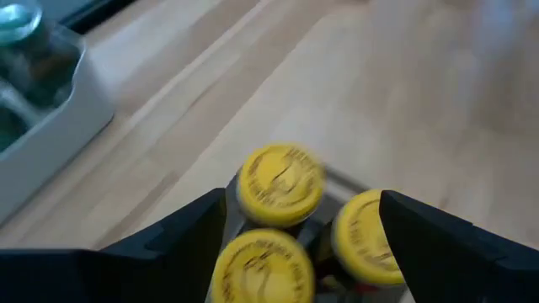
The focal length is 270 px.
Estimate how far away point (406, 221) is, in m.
0.086
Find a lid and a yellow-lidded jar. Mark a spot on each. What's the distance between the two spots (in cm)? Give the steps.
Lid: at (281, 173), depth ≈ 15.8 cm
Yellow-lidded jar: at (362, 249), depth ≈ 14.1 cm
Difference across the image ≈ 5.6 cm
Depth difference = 15.8 - 14.1 = 1.7 cm
Distance = √(difference across the image² + depth difference²) = √(5.6² + 1.7²) = 5.9 cm
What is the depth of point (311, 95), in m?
0.336
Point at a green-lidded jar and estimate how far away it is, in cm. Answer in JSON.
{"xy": [38, 57], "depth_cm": 21.5}
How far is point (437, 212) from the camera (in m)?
0.082
